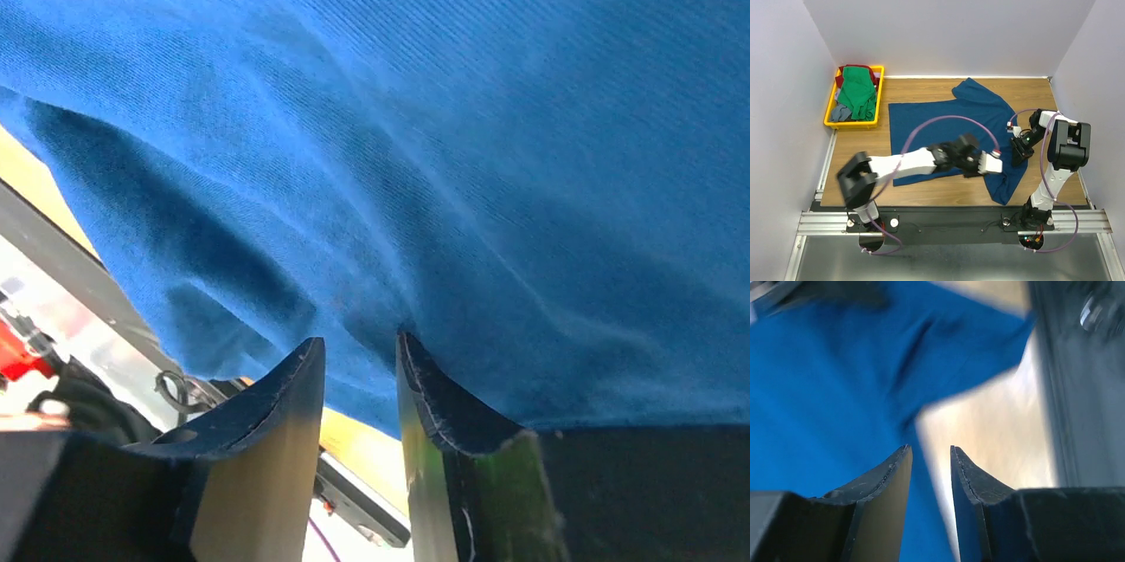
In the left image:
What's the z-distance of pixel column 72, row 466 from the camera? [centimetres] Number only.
3.3
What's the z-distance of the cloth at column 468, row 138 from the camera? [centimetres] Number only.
8.7
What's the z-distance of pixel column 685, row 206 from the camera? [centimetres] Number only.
7.5
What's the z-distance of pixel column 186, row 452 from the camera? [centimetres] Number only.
6.3
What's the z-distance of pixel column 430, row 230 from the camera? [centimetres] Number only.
11.0
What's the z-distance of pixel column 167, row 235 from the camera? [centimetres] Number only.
15.0
